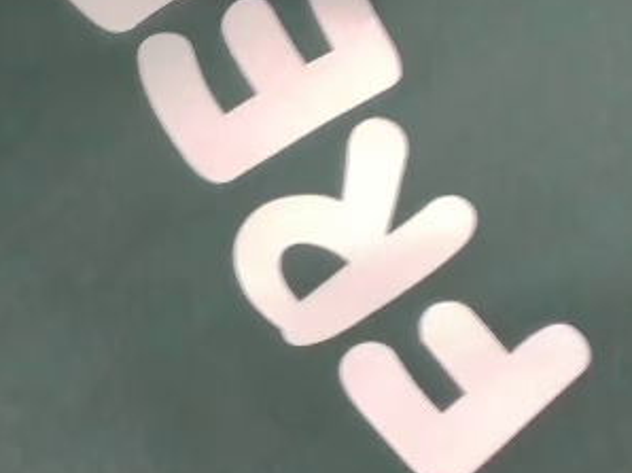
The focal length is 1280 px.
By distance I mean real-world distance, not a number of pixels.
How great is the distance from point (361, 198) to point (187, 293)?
43 mm

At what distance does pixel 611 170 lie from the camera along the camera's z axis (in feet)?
0.947

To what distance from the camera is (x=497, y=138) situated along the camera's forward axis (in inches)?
11.27

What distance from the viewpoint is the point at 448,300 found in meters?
0.276

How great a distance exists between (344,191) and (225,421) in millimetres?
56

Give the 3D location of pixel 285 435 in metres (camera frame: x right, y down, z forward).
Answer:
(-0.006, 0.041, 0.263)

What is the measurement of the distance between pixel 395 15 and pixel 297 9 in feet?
0.071

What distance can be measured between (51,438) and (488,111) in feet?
0.387

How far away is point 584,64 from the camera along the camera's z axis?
29.4cm

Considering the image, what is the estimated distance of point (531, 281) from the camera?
280mm

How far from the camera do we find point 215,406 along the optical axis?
26.2 cm

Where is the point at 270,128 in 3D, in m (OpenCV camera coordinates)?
(-0.010, -0.023, 0.278)

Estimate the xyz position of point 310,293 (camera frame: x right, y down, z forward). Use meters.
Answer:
(-0.001, 0.012, 0.271)

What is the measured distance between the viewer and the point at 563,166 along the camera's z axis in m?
0.287

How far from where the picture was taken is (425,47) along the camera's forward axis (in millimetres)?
289

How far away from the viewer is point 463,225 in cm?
28.0

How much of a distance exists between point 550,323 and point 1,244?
0.117m

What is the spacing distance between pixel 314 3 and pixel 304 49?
0.011 meters
